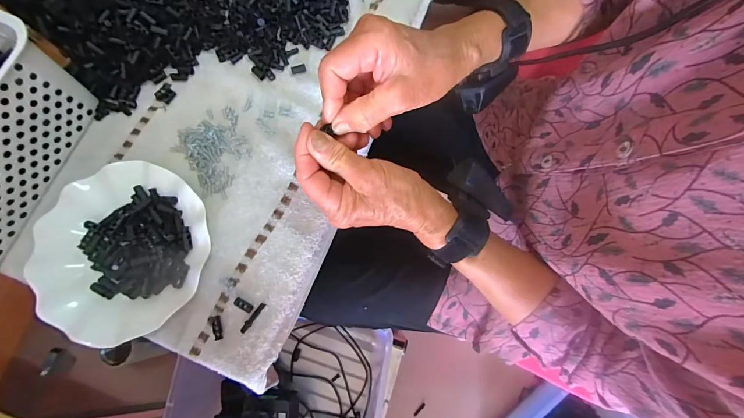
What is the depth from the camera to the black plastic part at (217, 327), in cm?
36.0
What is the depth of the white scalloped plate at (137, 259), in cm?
37.0
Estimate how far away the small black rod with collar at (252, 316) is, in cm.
36.2
